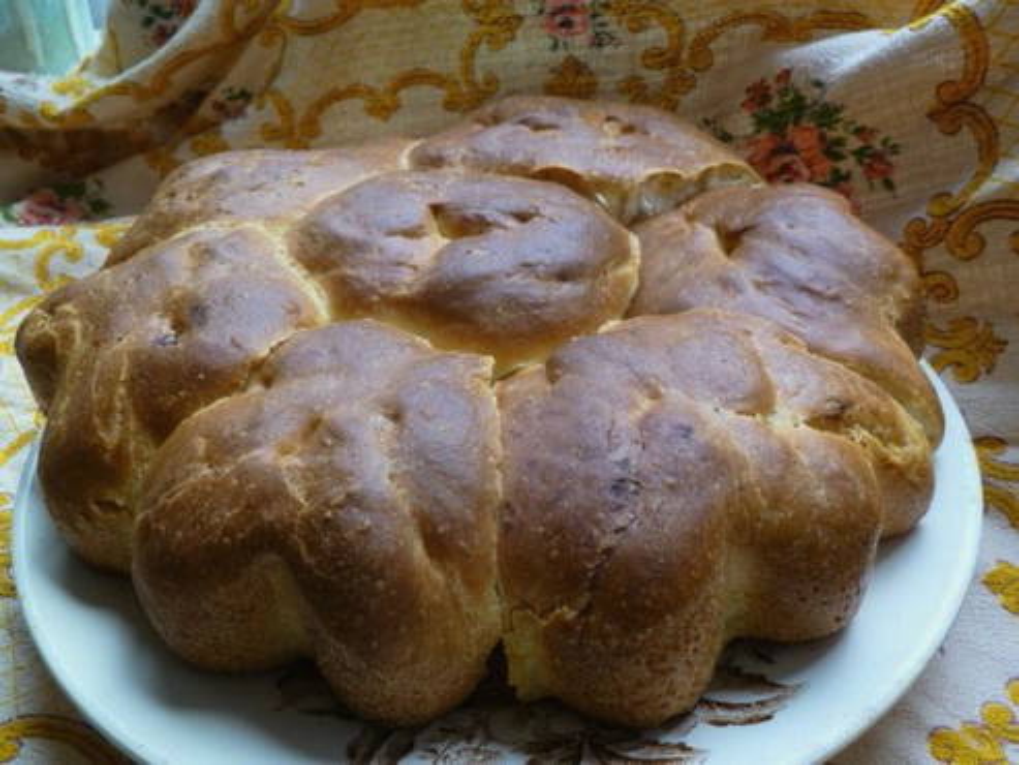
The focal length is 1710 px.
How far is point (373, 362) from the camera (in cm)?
48.4
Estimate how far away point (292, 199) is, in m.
0.56
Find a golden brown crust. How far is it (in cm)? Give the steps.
Location: (426, 445)
Edge pixels: (48, 414), (935, 402)
Span in the image = sqrt((935 - 48)**2 + (414 - 402)**2) = 887 px
Physical span ~ 25.0 cm
Distance from the camera = focal length * physical span / span in the image = 1710 * 25.0 / 887 = 48.2 cm
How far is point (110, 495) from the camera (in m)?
0.50
